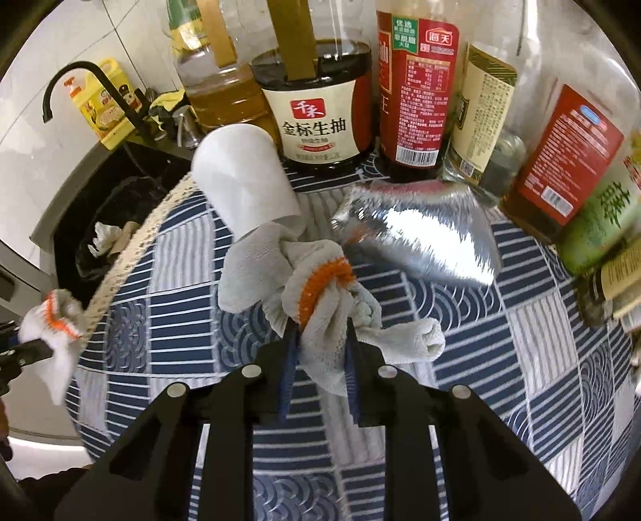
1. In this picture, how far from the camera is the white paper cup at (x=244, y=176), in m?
0.147 meters
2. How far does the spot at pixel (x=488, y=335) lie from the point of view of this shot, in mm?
139 millimeters
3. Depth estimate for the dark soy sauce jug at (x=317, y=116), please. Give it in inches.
6.4 inches
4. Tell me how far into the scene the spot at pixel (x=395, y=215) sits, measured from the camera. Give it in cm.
13.1 centimeters
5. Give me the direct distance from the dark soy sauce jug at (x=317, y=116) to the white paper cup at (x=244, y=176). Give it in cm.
7.3 centimeters
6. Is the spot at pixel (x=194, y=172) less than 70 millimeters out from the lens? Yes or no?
no
